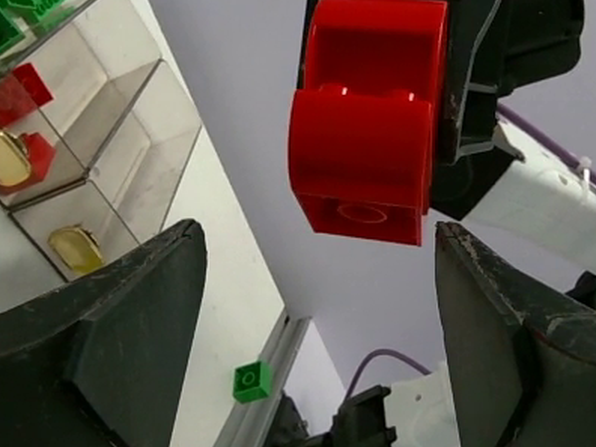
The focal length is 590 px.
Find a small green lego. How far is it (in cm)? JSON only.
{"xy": [253, 378], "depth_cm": 59.1}
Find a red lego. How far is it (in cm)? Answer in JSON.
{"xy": [366, 131], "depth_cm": 13.4}
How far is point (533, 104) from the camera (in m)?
0.747
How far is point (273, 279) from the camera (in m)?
0.794
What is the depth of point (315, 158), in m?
0.136
